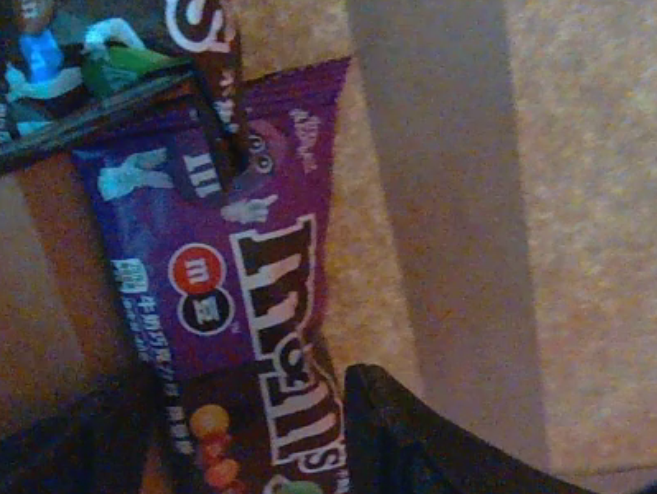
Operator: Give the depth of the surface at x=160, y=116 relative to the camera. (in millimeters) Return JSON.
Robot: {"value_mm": 109}
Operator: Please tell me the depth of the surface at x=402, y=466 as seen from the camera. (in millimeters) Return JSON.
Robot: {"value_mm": 88}
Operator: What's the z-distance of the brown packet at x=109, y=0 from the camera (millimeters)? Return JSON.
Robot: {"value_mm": 102}
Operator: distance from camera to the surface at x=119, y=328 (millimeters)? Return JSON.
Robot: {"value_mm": 138}
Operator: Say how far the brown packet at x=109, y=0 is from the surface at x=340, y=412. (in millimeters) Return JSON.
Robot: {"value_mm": 93}
